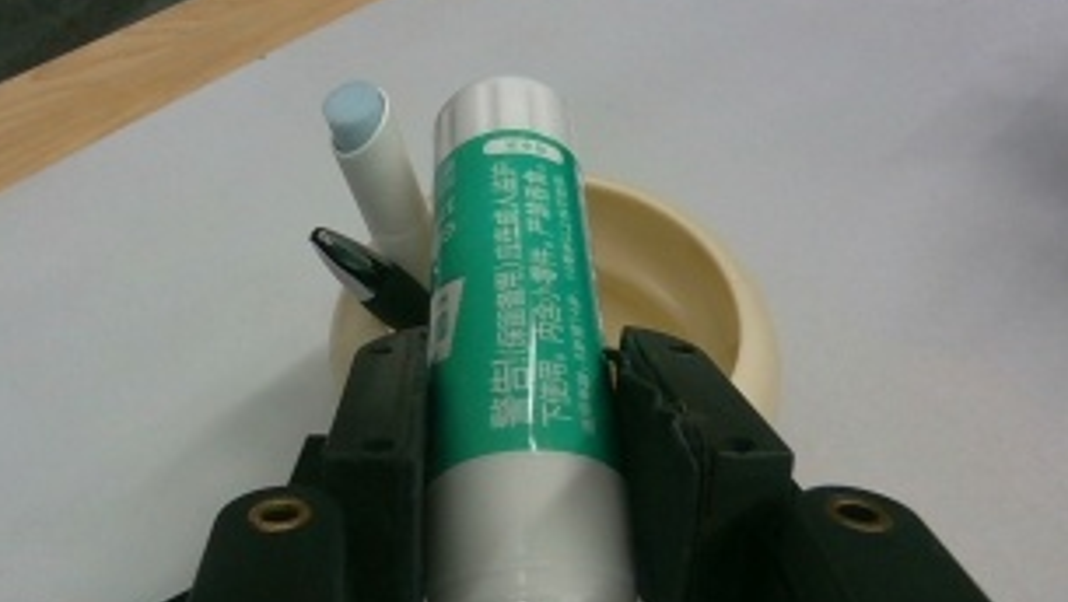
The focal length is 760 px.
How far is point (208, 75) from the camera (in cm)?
39.2
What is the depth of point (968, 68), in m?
0.383
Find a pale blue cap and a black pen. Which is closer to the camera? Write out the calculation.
Pale blue cap: at (355, 99), depth ~ 12.9 cm
Black pen: at (376, 281), depth ~ 15.0 cm
Comparison: 12.9 < 15.0
Closer: pale blue cap
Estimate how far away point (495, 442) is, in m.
0.089
